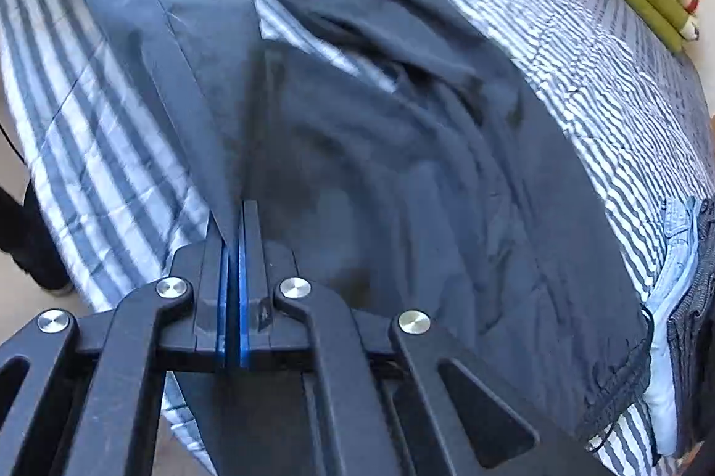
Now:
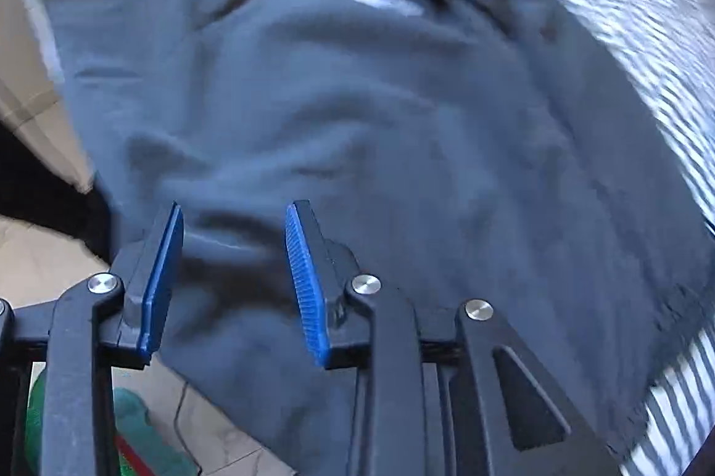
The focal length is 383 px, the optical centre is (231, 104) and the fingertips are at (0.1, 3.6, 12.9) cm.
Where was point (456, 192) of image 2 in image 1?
[415, 271]
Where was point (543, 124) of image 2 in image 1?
[501, 215]
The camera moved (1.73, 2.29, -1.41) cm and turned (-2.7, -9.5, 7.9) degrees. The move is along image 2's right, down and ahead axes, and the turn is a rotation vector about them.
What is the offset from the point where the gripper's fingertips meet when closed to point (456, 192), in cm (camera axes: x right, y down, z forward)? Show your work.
Same point in image 1: (415, 271)
Lens distortion: noticeable, but triangulation still works here
Without the rotation = (415, 271) rotated by (2.7, 9.5, -7.9) degrees = (519, 233)
Parallax in x = 519 − 456 = 63 px
Pixels from centre = 519 − 231 = 288 px
Depth = (focal length × move right − pixels from centre × move ahead) ÷ parallax = (383 × 1.73 − 288 × (-1.41)) ÷ 63 = (662.59 − (-406.08)) ÷ 63 = 1068.67 ÷ 63 = 17.0 cm
Right of the camera ≈ 11.7 cm
Down from the camera ≈ 4.5 cm
Offset = (right, down, depth) − fingertips = (11.7, 4.5, 17.0) − (0.1, 3.6, 12.9) = (11.6, 0.9, 4.1) cm
Is that point where the fingertips would close? no
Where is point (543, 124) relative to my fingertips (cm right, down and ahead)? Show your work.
Same point in image 1: (501, 215)
Lens distortion: too large to triangulate
Depth ≈ 17.8 cm
Right of the camera ≈ 19.4 cm
Down from the camera ≈ 1.2 cm
Offset = (right, down, depth) − fingertips = (19.4, 1.2, 17.8) − (0.1, 3.6, 12.9) = (19.3, -2.4, 4.9) cm
Is that point where the fingertips would close? no
